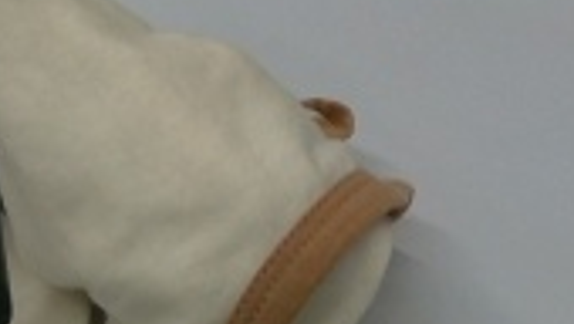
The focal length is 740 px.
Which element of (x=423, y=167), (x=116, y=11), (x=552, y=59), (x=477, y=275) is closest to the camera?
(x=116, y=11)

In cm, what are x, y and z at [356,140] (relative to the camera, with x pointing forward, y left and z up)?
(26.0, -2.4, 0.8)

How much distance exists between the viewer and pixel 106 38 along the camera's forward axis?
0.521ft

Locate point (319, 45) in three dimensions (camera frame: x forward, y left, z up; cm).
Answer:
(29.8, -1.3, 4.8)

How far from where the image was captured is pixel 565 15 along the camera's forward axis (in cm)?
31.0

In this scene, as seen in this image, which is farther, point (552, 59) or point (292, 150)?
point (552, 59)

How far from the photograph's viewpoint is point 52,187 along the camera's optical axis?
15.1cm

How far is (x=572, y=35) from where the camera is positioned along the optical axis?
300 mm

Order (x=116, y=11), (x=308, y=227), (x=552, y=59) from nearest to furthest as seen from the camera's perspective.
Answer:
(x=308, y=227) < (x=116, y=11) < (x=552, y=59)

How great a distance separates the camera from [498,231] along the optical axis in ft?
0.757

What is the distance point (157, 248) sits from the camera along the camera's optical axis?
14.9cm

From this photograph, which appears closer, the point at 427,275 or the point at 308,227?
the point at 308,227

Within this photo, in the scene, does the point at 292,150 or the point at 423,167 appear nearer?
the point at 292,150

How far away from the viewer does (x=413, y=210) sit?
0.237m

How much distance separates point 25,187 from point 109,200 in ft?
0.062

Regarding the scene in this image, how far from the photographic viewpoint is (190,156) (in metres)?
0.151

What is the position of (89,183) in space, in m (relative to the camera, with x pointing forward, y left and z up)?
(0.151, 0.040, -0.004)

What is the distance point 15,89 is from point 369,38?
0.177 metres

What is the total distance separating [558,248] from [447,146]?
0.053 m

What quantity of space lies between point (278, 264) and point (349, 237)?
16 millimetres

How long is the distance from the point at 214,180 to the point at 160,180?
0.036 ft

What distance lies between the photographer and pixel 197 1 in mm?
322
